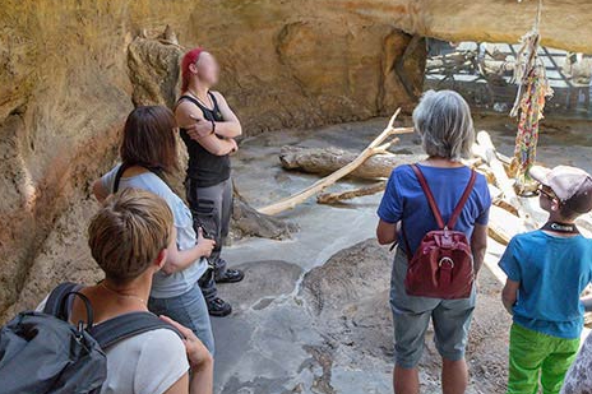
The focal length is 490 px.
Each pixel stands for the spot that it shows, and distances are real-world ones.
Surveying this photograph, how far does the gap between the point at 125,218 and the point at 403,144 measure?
8858 millimetres

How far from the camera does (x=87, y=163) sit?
3.65 metres

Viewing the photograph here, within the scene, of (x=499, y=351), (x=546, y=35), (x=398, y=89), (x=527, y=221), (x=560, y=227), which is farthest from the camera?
(x=398, y=89)

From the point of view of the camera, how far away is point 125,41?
4.54 meters

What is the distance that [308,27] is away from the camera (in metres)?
10.5

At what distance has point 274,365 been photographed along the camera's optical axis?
285 cm

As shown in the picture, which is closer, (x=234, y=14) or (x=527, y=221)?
(x=527, y=221)

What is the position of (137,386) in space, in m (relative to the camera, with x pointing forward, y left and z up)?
(1.22, 0.35, -0.43)

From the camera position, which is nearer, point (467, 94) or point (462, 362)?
point (462, 362)

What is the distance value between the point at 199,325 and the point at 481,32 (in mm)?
8405

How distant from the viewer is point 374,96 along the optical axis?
11.7 m

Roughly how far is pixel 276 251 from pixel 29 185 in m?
2.00

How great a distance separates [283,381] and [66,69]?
2374mm

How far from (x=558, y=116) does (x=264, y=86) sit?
7.33 meters

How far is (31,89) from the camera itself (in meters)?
2.76

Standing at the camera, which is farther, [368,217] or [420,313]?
[368,217]

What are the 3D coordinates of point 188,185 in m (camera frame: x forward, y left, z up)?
(3.26, 0.66, 0.08)

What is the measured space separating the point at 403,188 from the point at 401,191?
0.7 inches

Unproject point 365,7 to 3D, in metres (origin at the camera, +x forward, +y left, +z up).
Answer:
(9.65, -1.43, 3.86)

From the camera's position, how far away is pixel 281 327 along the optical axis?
320 cm

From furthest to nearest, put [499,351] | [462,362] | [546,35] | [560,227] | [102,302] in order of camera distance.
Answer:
1. [546,35]
2. [499,351]
3. [462,362]
4. [560,227]
5. [102,302]

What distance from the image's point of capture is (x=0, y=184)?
261 centimetres

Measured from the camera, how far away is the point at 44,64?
2.87 metres
